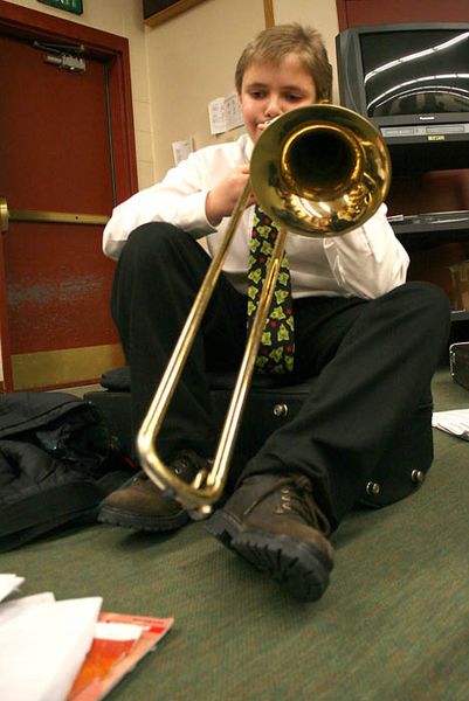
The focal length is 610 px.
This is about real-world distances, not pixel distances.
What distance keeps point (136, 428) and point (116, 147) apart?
2691 mm

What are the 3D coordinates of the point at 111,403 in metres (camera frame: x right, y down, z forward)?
(-0.26, 0.11, 1.31)

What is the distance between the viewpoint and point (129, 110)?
3344 millimetres

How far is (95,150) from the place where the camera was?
10.8 ft

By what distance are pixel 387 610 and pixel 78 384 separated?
2.63m

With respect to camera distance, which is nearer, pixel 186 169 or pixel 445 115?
pixel 186 169

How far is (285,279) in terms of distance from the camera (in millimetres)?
1147

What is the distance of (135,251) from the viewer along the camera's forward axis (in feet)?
3.41

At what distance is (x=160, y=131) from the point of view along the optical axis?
3.45m

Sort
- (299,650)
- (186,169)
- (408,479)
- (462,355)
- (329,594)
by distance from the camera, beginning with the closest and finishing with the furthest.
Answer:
1. (299,650)
2. (329,594)
3. (408,479)
4. (186,169)
5. (462,355)

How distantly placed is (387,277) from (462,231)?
1.57m

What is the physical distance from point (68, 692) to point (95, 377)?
2771mm

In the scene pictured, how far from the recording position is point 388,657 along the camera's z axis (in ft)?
2.02

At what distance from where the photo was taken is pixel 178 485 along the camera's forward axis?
58cm

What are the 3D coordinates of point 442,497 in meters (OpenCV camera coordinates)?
(0.36, 0.26, 1.07)

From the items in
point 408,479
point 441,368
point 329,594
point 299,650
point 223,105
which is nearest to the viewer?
point 299,650

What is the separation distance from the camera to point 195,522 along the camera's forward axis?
41.1 inches

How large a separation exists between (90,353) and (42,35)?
1.59m

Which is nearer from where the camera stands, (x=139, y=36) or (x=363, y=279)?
(x=363, y=279)

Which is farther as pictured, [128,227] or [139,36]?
[139,36]

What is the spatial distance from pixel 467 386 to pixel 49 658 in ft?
5.76

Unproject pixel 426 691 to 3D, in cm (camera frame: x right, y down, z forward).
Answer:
(18, 31, 56)

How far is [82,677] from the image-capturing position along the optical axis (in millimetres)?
589
